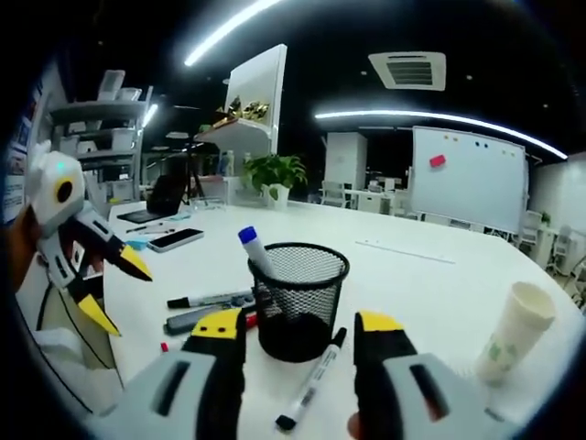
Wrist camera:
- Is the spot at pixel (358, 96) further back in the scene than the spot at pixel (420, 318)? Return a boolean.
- true
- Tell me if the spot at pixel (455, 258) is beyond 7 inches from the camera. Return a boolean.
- true
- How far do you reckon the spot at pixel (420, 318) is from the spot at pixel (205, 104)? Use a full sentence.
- The straight-line distance between the spot at pixel (420, 318) and the spot at pixel (205, 104) is 178.2 inches.
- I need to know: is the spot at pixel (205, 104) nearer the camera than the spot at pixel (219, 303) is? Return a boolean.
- false
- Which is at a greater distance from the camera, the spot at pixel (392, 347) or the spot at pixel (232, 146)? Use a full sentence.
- Out of the spot at pixel (392, 347) and the spot at pixel (232, 146), the one further from the camera is the spot at pixel (232, 146).
